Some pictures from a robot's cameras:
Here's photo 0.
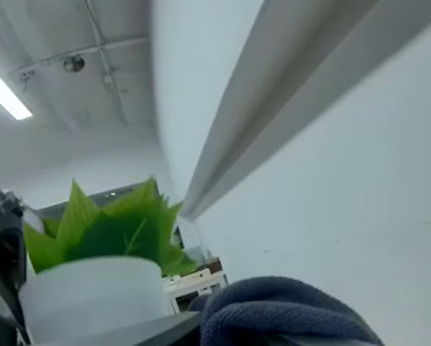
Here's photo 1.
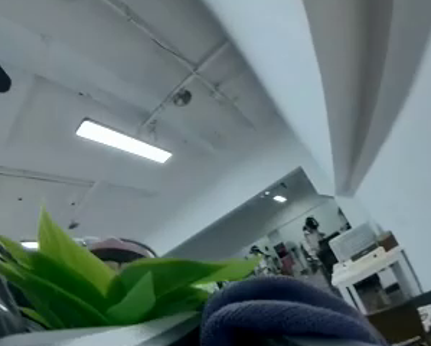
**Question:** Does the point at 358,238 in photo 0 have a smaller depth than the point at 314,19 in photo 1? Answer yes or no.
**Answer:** No

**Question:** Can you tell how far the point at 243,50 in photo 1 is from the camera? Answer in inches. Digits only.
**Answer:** 65.9

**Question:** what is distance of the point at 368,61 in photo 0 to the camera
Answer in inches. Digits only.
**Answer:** 13.1

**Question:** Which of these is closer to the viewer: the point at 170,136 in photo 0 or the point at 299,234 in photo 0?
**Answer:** point at 299,234 in photo 0

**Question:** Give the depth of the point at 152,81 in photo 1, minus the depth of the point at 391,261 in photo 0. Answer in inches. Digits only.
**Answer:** 76.5

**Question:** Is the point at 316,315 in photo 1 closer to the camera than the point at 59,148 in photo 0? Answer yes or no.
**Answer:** Yes

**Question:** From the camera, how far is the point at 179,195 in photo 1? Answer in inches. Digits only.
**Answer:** 151.9

